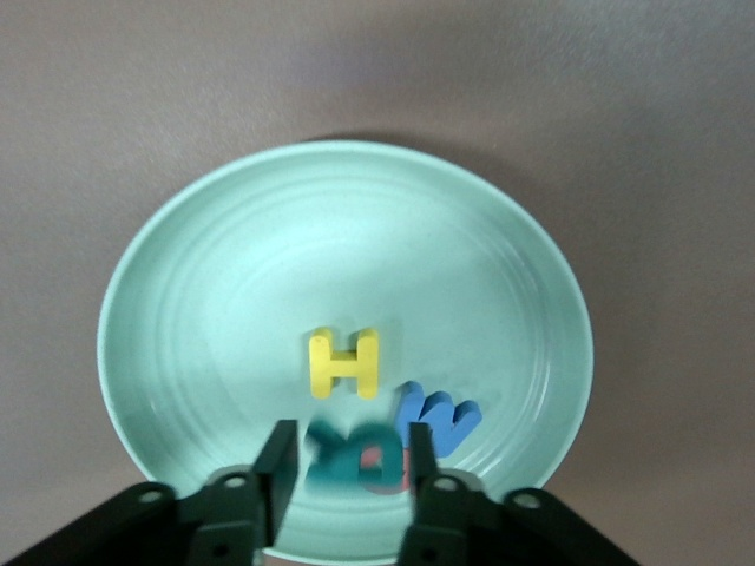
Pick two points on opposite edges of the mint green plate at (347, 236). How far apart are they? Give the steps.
Physical size ≈ 18.6 cm
Edges: (100, 317), (588, 321)
Size in pixels = sqrt((588 - 100)^2 + (321 - 317)^2) = 488 px
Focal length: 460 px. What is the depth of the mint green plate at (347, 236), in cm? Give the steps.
Depth = focal length * physical size / size in pixels = 460 * 18.6 / 488 = 17.5 cm
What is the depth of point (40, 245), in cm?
18.9
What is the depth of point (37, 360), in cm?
20.9
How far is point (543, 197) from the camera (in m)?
0.185
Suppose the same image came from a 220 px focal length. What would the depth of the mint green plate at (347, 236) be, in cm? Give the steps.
Depth = focal length * physical size / size in pixels = 220 * 18.6 / 488 = 8.4 cm
